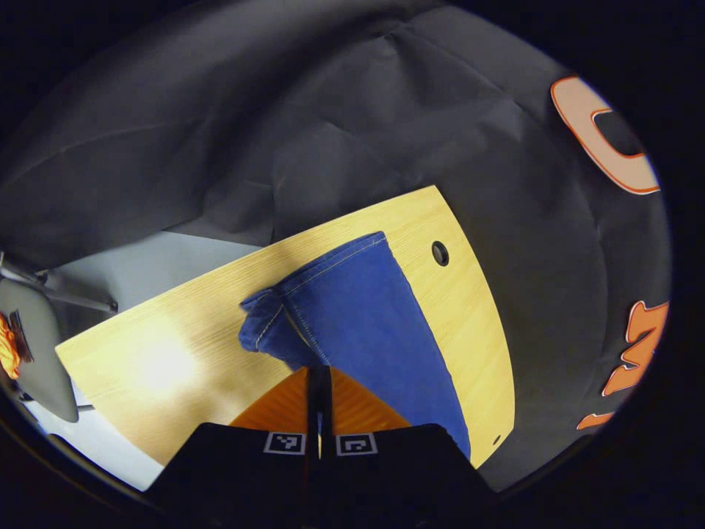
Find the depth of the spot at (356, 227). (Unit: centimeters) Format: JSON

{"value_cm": 37.0}

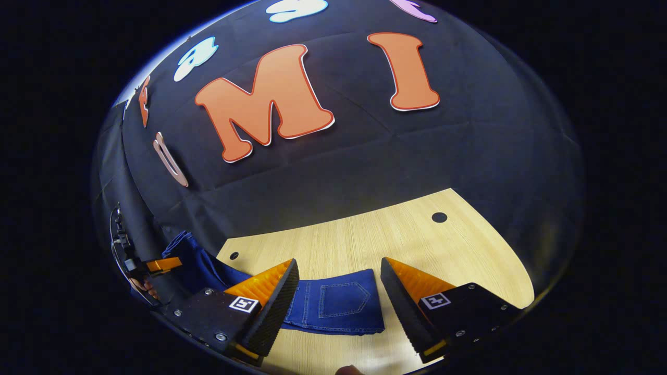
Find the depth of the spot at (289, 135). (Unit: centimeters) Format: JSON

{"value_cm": 40.5}

